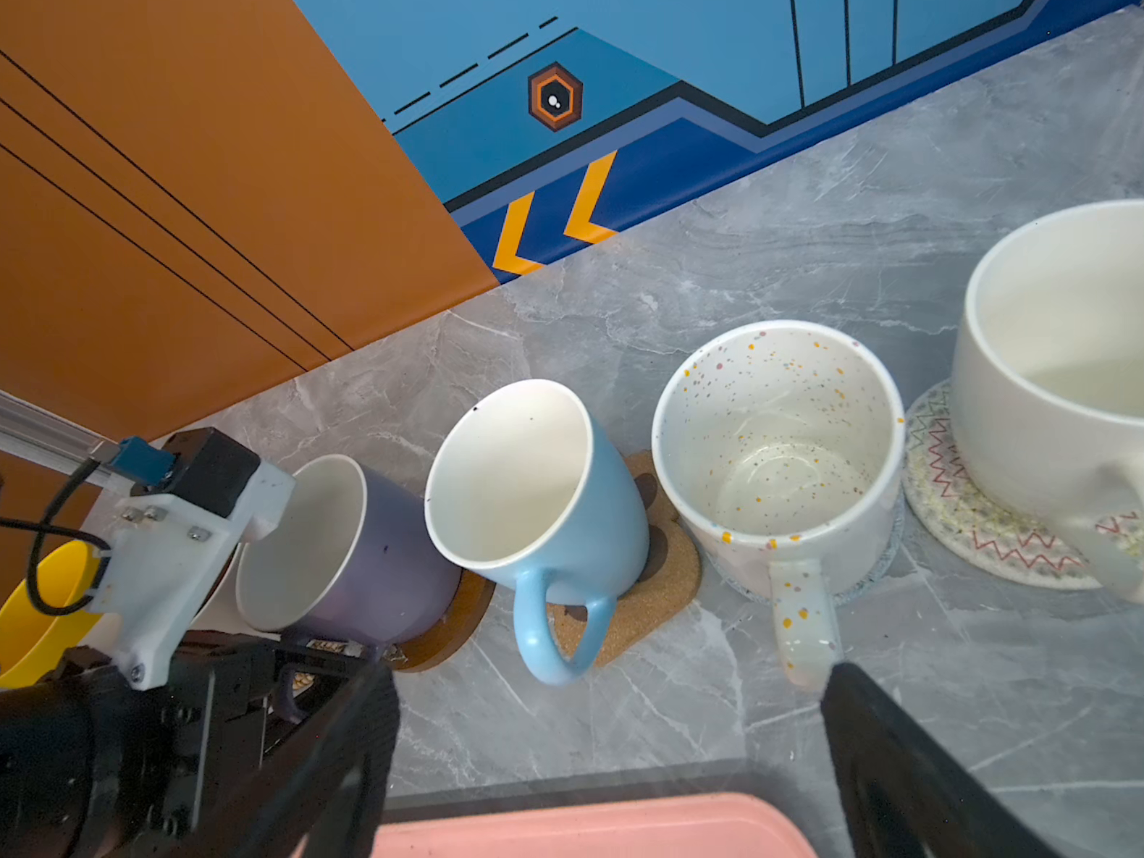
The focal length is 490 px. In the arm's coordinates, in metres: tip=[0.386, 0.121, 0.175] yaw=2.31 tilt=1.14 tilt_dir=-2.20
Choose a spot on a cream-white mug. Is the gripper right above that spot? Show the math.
Cream-white mug: pixel (1142, 350)
Where the gripper would land: (760, 742)
Offset right in the picture ≈ 0.172 m
Offset up in the picture ≈ 0.108 m
Picture right, in the arm's axes = (cos(yaw), sin(yaw)) = (cos(2.31), sin(2.31)) = (-0.674, 0.739)
Picture up, in the arm's axes = (-sin(yaw), cos(yaw)) = (-0.739, -0.674)
Move = offset right × picture right + offset up × picture up = 0.172 × (-0.674, 0.739) + 0.108 × (-0.739, -0.674) = (-0.196, 0.054) m
New position = tip + move = (0.386, 0.121) + (-0.196, 0.054) = (0.190, 0.175) m
Length of the move = √((-0.196)² + 0.054²) = 0.203 m
Lined up (within 0.02 m)? 0.203 ≥ 0.02, so no
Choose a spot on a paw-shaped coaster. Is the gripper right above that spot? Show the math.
Paw-shaped coaster: pixel (654, 591)
Where the gripper would land: (760, 742)
Offset right in the picture ≈ -0.043 m
Offset up in the picture ≈ 0.067 m
Picture right, in the arm's axes = (cos(yaw), sin(yaw)) = (cos(2.31), sin(2.31)) = (-0.674, 0.739)
Picture up, in the arm's axes = (-sin(yaw), cos(yaw)) = (-0.739, -0.674)
Move = offset right × picture right + offset up × picture up = -0.043 × (-0.674, 0.739) + 0.067 × (-0.739, -0.674) = (-0.021, -0.077) m
New position = tip + move = (0.386, 0.121) + (-0.021, -0.077) = (0.365, 0.044) m
Length of the move = √((-0.021)² + (-0.077)²) = 0.080 m
Lined up (within 0.02 m)? 0.080 ≥ 0.02, so no
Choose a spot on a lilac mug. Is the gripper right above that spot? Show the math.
Lilac mug: pixel (382, 562)
Where the gripper would land: (760, 742)
Offset right in the picture ≈ -0.164 m
Offset up in the picture ≈ 0.075 m
Picture right, in the arm's axes = (cos(yaw), sin(yaw)) = (cos(2.31), sin(2.31)) = (-0.674, 0.739)
Picture up, in the arm's axes = (-sin(yaw), cos(yaw)) = (-0.739, -0.674)
Move = offset right × picture right + offset up × picture up = -0.164 × (-0.674, 0.739) + 0.075 × (-0.739, -0.674) = (0.055, -0.172) m
New position = tip + move = (0.386, 0.121) + (0.055, -0.172) = (0.441, -0.051) m
Length of the move = √(0.055² + (-0.172)²) = 0.181 m
Lined up (within 0.02 m)? 0.181 ≥ 0.02, so no
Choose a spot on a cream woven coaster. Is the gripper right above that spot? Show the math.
Cream woven coaster: pixel (976, 516)
Where the gripper would land: (760, 742)
Offset right in the picture ≈ 0.113 m
Offset up in the picture ≈ 0.077 m
Picture right, in the arm's axes = (cos(yaw), sin(yaw)) = (cos(2.31), sin(2.31)) = (-0.674, 0.739)
Picture up, in the arm's axes = (-sin(yaw), cos(yaw)) = (-0.739, -0.674)
Move = offset right × picture right + offset up × picture up = 0.113 × (-0.674, 0.739) + 0.077 × (-0.739, -0.674) = (-0.133, 0.032) m
New position = tip + move = (0.386, 0.121) + (-0.133, 0.032) = (0.253, 0.153) m
Length of the move = √((-0.133)² + 0.032²) = 0.137 m
Lined up (within 0.02 m)? 0.137 ≥ 0.02, so no
